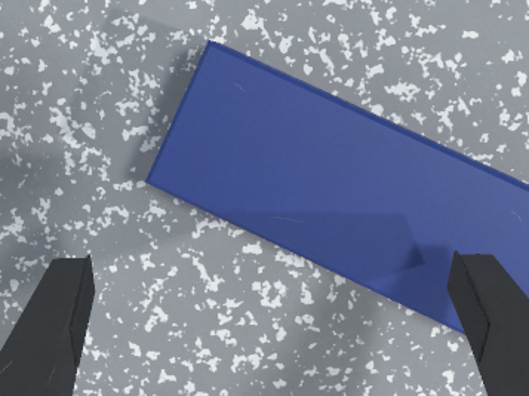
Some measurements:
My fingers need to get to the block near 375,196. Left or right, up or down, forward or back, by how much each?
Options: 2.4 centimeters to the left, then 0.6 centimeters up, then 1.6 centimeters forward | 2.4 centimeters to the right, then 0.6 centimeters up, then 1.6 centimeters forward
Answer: 2.4 centimeters to the right, then 0.6 centimeters up, then 1.6 centimeters forward
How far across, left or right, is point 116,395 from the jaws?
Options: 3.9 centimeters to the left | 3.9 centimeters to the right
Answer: 3.9 centimeters to the left
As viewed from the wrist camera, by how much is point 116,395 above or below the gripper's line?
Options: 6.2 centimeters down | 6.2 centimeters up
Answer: 6.2 centimeters down
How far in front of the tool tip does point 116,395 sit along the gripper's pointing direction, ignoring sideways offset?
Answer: 2.0 centimeters
